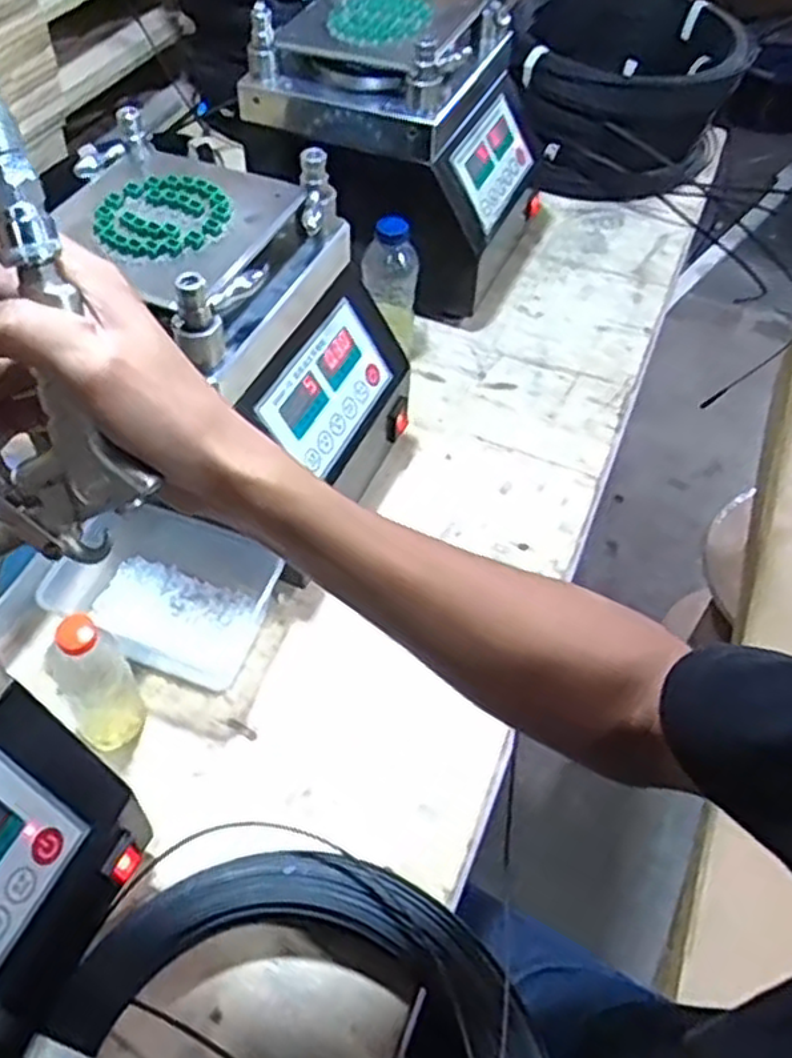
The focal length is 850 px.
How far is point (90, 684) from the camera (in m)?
0.592
